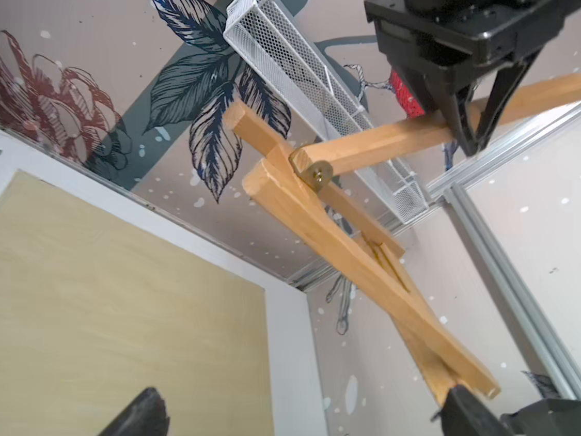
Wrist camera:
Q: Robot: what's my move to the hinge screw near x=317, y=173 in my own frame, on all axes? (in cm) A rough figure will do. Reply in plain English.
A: 1cm to the right, 1cm up and 13cm forward in the hand's frame.
